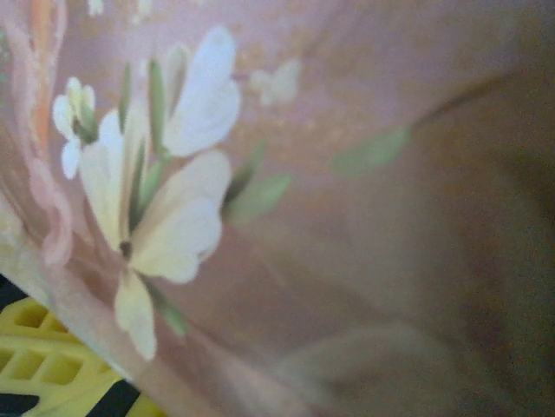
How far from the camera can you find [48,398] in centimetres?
11.0

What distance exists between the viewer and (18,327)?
4.97 inches

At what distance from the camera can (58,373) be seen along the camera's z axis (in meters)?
0.119

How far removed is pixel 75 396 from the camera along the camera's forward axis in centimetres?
11.1

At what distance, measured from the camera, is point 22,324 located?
12.9cm
